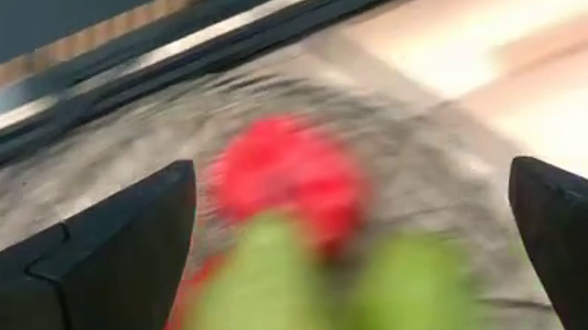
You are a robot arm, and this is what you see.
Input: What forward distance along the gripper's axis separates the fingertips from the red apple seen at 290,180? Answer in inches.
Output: 4.8 in
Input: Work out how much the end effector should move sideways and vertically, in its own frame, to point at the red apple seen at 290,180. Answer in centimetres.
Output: left by 1.9 cm, then down by 6.9 cm
